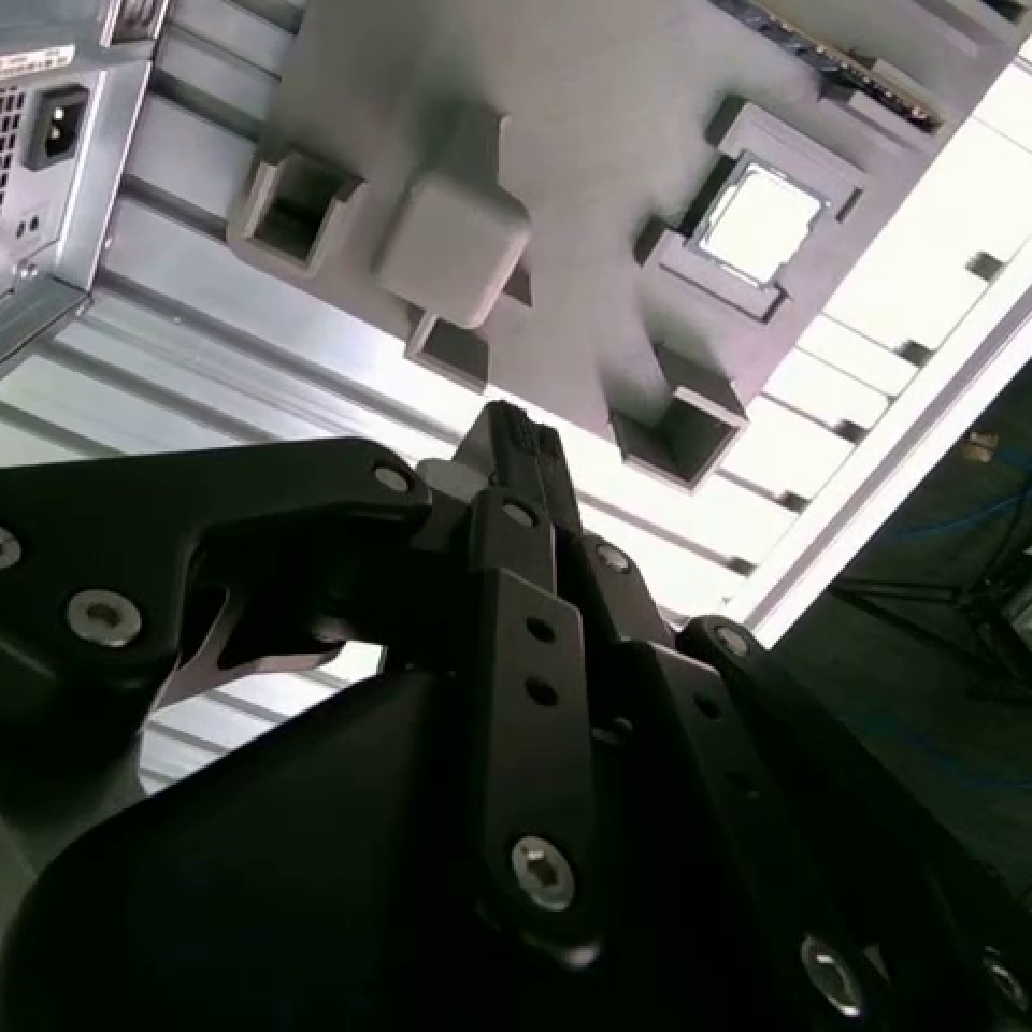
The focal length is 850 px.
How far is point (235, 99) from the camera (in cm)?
30.7
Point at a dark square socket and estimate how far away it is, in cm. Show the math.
Position in the image: (59, 117)
Edges: (48, 166), (65, 88)
Apparent size = √((65 − 48)² + (166 − 88)²) = 80 px
Actual size ≈ 2.5 cm
Distance = focal length × actual size ÷ apparent size = 850 × 2.5 ÷ 80 = 26.6 cm
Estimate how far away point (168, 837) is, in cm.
6.1
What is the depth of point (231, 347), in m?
0.357
